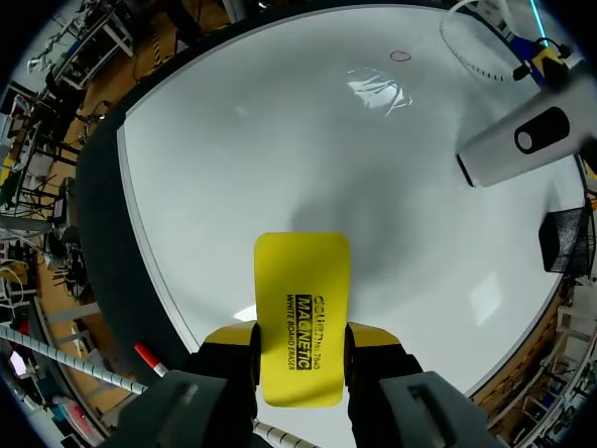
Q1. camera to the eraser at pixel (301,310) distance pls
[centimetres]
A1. 9.4 cm

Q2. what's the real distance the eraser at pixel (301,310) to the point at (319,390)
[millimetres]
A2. 50 mm

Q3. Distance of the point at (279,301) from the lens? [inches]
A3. 3.8 in

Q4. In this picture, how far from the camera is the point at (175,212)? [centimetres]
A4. 18.6 cm

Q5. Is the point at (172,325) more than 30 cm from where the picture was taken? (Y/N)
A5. N

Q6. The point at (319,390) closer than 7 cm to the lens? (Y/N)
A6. N

